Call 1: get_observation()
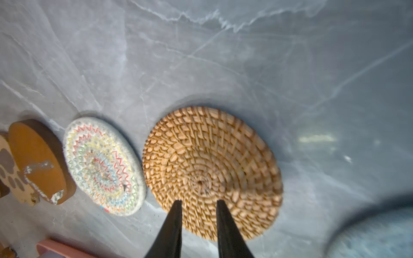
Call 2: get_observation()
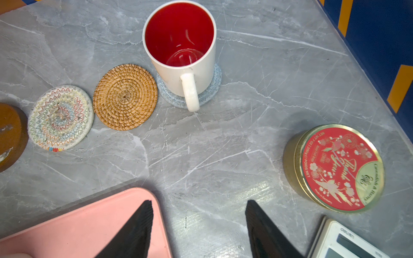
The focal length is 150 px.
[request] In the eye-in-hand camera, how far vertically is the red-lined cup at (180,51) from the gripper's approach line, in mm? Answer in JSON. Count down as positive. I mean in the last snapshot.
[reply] {"down_mm": -82}
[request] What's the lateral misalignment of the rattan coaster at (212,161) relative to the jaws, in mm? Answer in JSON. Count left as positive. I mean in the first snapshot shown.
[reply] {"left_mm": -9}
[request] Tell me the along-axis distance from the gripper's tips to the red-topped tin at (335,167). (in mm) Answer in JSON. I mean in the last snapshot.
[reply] {"value_mm": 71}
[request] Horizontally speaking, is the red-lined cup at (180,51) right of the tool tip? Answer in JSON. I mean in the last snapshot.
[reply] {"value": false}
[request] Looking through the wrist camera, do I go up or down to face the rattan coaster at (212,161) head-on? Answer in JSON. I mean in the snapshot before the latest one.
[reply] {"value": "up"}
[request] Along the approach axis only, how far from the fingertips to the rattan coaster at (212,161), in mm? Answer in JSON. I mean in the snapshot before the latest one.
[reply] {"value_mm": 19}
